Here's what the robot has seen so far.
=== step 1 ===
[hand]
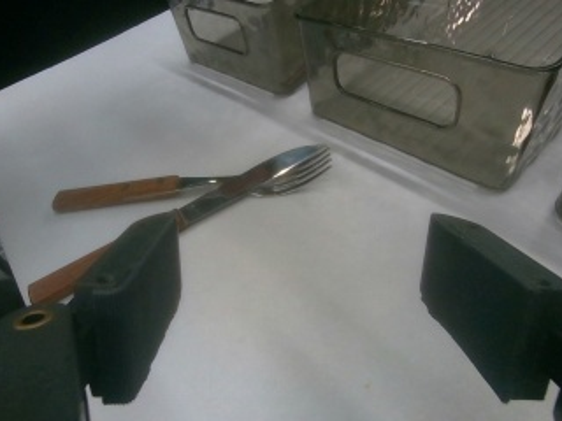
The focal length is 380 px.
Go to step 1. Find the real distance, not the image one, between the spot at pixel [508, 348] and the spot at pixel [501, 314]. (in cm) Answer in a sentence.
Measured point to point, the spot at pixel [508, 348] and the spot at pixel [501, 314] are 0.6 centimeters apart.

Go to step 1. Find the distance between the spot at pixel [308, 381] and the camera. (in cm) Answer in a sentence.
The camera depth at the spot at pixel [308, 381] is 16.8 centimeters.

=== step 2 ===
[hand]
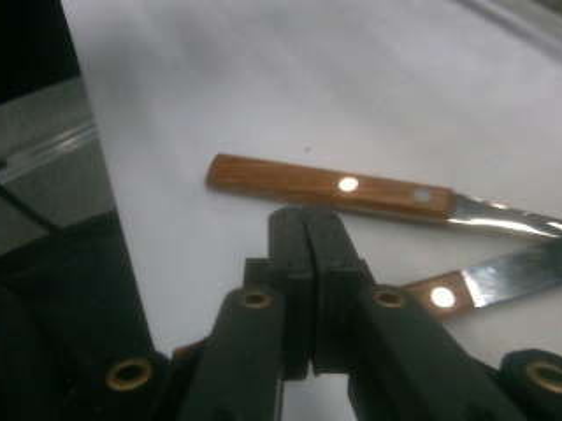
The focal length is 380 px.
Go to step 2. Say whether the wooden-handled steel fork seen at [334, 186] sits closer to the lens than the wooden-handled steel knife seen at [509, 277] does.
No.

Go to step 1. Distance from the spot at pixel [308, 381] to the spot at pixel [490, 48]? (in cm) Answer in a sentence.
The spot at pixel [308, 381] lies at a distance from the spot at pixel [490, 48] of about 29.8 centimeters.

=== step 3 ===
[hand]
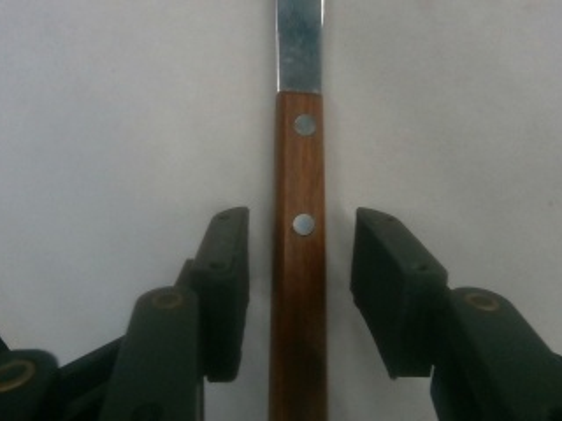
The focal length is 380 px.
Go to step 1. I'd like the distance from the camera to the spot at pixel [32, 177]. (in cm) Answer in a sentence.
The image puts the spot at pixel [32, 177] at a depth of 30.9 centimeters.

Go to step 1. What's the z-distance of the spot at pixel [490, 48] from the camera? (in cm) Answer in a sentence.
The z-distance from the camera to the spot at pixel [490, 48] is 31.4 centimeters.

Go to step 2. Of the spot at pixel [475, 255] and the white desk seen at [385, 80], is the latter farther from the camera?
Yes.

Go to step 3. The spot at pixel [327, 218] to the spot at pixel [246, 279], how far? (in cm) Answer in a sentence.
The actual distance between the spot at pixel [327, 218] and the spot at pixel [246, 279] is close to 3.5 centimeters.

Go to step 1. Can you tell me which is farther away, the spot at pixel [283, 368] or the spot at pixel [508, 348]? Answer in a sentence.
Of the spot at pixel [283, 368] and the spot at pixel [508, 348], the one farther from the camera is the spot at pixel [283, 368].

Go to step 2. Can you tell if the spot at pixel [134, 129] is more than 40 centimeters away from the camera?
No.

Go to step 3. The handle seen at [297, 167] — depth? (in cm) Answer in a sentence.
The camera depth at the handle seen at [297, 167] is 9.0 centimeters.

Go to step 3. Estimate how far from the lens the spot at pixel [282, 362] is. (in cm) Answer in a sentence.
The estimated depth of the spot at pixel [282, 362] from the camera is 8.4 centimeters.

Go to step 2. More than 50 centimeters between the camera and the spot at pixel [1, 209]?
Yes.

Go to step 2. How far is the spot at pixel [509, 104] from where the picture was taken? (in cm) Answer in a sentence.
In camera coordinates, the spot at pixel [509, 104] has a depth of 17.2 centimeters.

